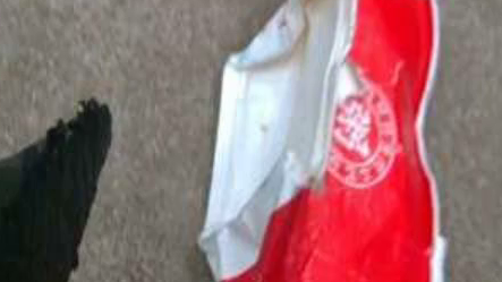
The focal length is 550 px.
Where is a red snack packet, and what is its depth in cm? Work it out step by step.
Location: (338, 206)
Opposite edges: (208, 194), (437, 204)
Span in pixels = sqrt((437 - 208)^2 + (204 - 194)^2) = 229 px
Real span: about 9.5 cm
Distance = focal length * real span / span in pixels = 550 * 9.5 / 229 = 22.8 cm
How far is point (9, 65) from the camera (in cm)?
22.2
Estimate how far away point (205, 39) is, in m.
0.253
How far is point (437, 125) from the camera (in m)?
0.272
